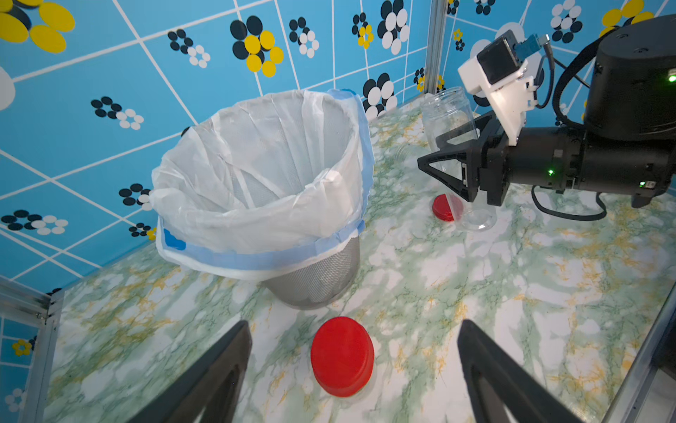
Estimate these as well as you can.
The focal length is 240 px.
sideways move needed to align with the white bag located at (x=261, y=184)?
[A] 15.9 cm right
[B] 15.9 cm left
B
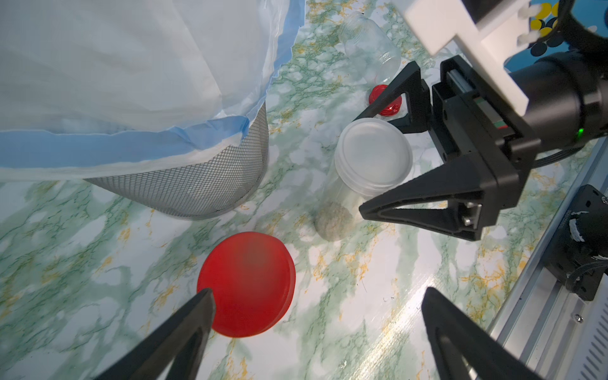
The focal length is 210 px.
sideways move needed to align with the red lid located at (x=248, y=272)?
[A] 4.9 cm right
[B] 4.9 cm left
B
